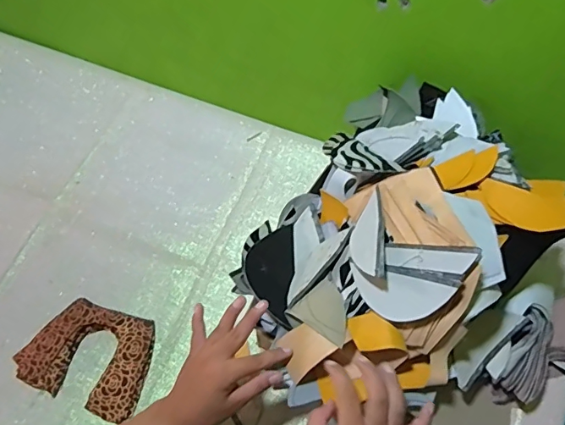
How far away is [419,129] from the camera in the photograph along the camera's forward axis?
22.95 inches

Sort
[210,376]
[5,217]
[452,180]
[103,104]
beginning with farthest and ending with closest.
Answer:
[103,104] → [5,217] → [452,180] → [210,376]

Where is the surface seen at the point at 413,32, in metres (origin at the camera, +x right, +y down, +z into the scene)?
(0.154, -0.208, 0.587)

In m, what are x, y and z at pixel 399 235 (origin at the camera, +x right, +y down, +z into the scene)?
(0.117, 0.025, 0.478)

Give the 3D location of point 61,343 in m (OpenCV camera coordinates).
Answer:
(-0.291, 0.174, 0.619)

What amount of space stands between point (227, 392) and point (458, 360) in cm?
26.2

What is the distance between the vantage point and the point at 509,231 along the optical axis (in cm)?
49.2

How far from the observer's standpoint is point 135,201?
75.0 centimetres

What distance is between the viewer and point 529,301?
56.2cm

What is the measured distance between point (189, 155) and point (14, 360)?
1.284 feet

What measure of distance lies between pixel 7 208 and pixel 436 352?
64.7 cm

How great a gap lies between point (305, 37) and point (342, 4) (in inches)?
2.62

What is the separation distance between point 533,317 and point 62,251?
64.6 cm

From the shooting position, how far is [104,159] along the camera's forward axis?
2.603ft

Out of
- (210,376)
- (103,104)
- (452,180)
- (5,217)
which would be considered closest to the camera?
(210,376)

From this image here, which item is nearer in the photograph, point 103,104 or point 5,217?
point 5,217

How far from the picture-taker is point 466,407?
0.557m

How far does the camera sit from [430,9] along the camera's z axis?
0.555 meters

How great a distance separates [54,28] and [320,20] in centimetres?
53.9

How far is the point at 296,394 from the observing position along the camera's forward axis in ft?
1.574

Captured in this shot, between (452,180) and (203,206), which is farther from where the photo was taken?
(203,206)

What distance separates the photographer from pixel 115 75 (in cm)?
89.5

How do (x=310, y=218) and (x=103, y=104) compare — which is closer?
(x=310, y=218)
